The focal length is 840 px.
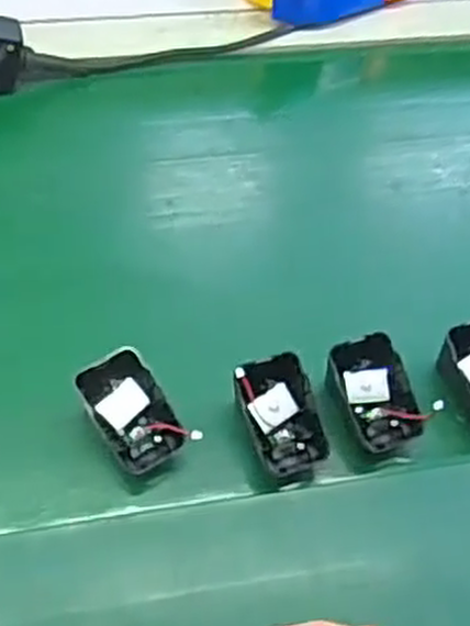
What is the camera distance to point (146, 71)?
2.400 ft

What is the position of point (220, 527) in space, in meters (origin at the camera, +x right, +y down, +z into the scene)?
(-0.008, 0.121, 0.461)

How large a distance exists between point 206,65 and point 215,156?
0.12m

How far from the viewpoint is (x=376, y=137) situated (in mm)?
713

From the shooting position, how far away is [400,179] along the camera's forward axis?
670mm

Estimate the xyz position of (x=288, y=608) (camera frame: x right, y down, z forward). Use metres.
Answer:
(0.029, 0.164, 0.454)

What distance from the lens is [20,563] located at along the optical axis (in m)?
0.43

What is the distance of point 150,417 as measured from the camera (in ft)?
1.63

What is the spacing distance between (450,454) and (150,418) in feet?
0.62

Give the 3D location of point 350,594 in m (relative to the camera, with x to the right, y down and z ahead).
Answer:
(0.066, 0.160, 0.466)

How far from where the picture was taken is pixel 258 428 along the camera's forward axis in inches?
19.58

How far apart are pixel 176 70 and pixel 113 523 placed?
16.98 inches

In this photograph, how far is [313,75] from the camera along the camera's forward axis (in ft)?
2.51

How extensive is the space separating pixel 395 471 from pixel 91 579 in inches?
7.81

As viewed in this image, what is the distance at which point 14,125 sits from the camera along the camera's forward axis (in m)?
0.69

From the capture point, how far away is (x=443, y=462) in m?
0.52
